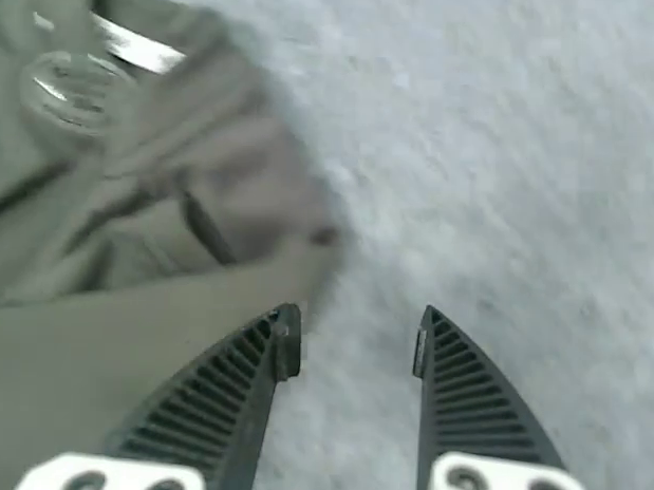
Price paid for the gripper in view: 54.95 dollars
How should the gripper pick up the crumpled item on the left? Pinch a raised fold gently between the fingers and lift slowly.
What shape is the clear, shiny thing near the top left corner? Rounded, like an oval
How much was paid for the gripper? The gripper cost 54.95 dollars.
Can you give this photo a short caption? Robot gripper over a crumpled item
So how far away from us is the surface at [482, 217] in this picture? Its depth is about 185mm.
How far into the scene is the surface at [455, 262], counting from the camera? 183mm or so.
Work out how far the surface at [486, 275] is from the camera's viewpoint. It's 184mm away.
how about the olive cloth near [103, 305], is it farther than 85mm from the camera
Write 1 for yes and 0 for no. 1
